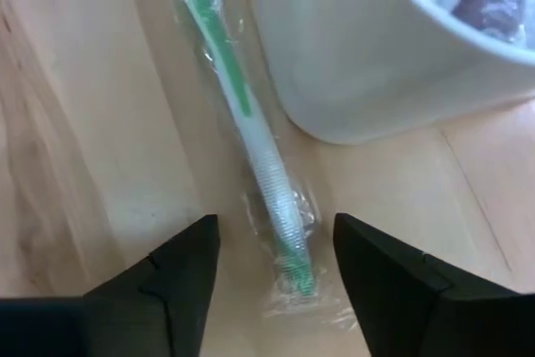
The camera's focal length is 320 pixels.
Camera frame vertical offset sign from the gripper axis for the wrapped green-and-white toothbrush seen at (264, 169): Up.
the wrapped green-and-white toothbrush seen at (264, 169) distance from lens: 10 cm.
